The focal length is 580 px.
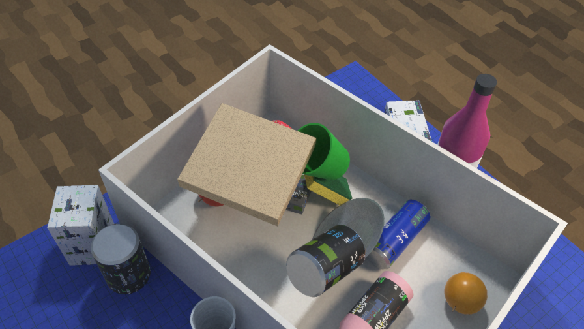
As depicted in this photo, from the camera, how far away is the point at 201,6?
272.1 cm

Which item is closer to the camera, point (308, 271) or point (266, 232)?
point (308, 271)

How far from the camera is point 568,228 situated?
200.5cm

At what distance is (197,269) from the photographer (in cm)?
87.2

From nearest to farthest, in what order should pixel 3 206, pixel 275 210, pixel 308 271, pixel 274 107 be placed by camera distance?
pixel 308 271 < pixel 275 210 < pixel 274 107 < pixel 3 206

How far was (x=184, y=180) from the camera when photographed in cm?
91.5

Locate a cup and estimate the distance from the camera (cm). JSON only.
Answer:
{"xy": [321, 152], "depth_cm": 103.5}

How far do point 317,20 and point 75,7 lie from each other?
3.694ft

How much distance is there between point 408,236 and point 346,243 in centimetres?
16.8

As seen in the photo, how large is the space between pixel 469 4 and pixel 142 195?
7.319 ft

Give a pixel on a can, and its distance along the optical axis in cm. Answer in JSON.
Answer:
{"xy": [325, 260], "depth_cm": 82.9}

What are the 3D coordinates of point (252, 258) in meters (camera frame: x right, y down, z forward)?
(-0.068, 0.162, 1.004)

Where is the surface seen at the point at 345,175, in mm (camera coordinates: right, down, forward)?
(104, 21, 1119)

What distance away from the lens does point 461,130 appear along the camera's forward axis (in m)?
0.92

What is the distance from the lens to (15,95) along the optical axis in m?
2.34

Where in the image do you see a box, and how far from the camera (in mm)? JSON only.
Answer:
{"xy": [77, 221], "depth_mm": 902}

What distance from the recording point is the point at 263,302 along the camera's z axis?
776 mm

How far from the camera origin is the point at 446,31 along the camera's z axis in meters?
2.65

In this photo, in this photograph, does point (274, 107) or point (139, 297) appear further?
point (274, 107)

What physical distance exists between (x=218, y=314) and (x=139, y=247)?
162 mm
